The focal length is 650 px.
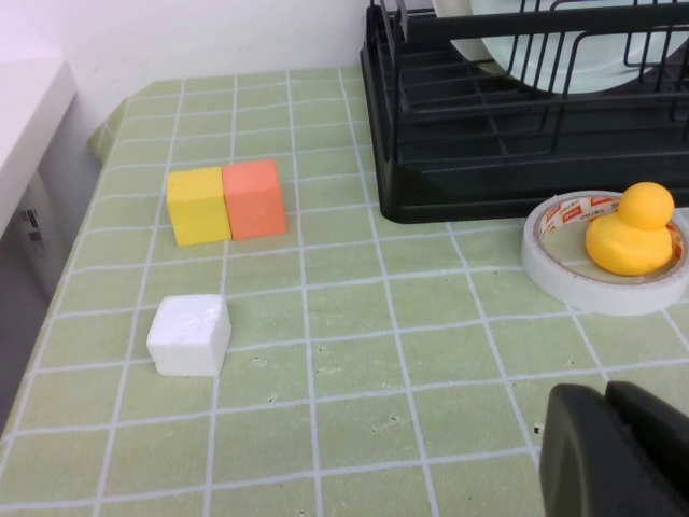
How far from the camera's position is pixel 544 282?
1.260 ft

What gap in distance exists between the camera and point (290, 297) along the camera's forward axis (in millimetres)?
398

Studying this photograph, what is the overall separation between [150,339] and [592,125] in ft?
1.18

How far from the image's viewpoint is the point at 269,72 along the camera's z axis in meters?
0.68

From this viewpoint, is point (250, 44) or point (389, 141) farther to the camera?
point (250, 44)

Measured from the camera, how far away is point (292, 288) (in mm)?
404

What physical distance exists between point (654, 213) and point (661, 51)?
0.711 ft

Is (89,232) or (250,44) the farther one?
(250,44)

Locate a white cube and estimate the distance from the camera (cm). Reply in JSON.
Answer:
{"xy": [190, 335], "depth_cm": 34.2}

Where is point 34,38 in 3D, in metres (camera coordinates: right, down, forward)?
(-0.302, -0.227, 0.647)

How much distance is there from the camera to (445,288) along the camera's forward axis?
395 mm

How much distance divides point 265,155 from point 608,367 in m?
0.32

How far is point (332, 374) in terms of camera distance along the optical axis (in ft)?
1.14

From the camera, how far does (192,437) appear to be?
0.32 meters

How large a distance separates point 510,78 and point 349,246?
0.748 feet

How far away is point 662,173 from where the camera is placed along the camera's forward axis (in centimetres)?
43.9

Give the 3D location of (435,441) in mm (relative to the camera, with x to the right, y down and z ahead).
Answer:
(45, 83, 310)

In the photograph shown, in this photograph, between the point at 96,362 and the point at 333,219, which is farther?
the point at 333,219
